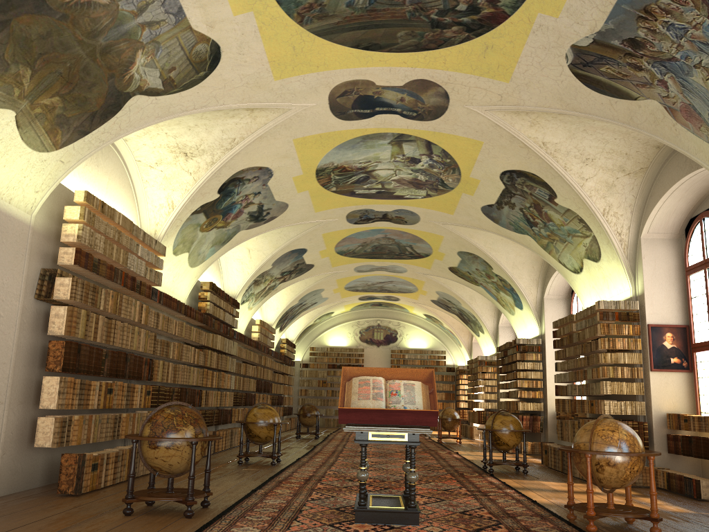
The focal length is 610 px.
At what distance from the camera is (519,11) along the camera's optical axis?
913cm

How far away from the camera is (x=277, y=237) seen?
20591 mm

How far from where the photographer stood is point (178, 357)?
586 inches

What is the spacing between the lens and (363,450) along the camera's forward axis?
785cm

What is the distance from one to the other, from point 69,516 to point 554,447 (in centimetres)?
1150

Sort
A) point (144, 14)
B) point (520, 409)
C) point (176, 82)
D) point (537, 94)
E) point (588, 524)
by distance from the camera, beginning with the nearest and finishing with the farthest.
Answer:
point (588, 524), point (144, 14), point (176, 82), point (537, 94), point (520, 409)

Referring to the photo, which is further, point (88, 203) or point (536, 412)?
point (536, 412)

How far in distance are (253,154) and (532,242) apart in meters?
8.37

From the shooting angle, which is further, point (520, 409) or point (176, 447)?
point (520, 409)

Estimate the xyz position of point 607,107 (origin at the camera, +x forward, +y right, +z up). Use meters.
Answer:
(10.37, 4.27, 2.89)

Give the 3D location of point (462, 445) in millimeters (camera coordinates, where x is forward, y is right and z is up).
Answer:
(23718, 4186, -6467)

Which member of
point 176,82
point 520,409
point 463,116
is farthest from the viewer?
point 520,409

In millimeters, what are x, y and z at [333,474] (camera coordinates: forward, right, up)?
(12687, -436, -4060)

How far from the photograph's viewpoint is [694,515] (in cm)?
910

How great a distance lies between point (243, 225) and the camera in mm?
17281

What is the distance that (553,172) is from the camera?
13.4m

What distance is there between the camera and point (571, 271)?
16.6 meters

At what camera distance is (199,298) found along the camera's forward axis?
1770cm

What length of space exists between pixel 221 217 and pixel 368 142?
4342 millimetres

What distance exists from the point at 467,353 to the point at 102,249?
2920cm

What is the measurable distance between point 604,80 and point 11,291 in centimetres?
967

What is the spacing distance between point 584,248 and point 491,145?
379 cm

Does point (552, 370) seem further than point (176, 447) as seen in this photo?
Yes
